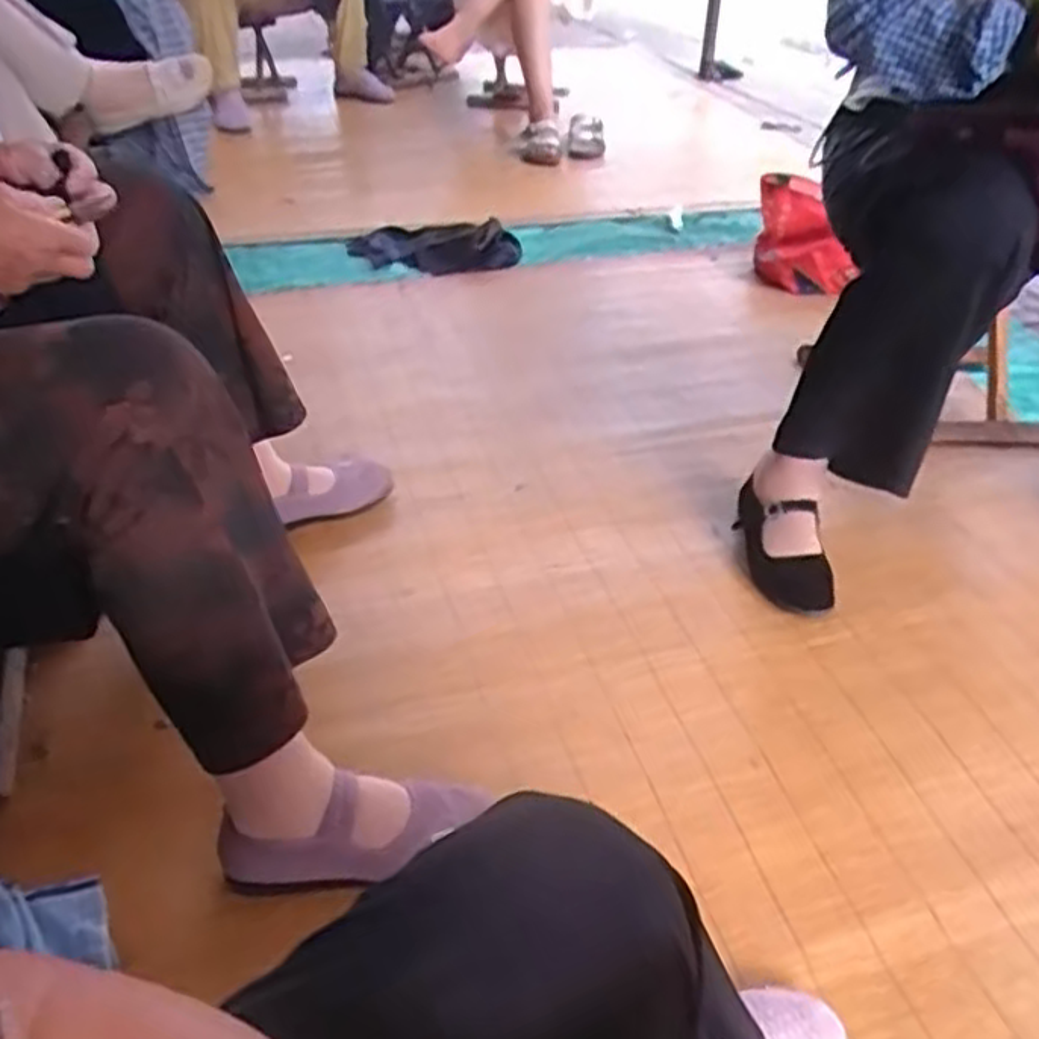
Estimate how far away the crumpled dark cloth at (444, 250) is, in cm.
187.6
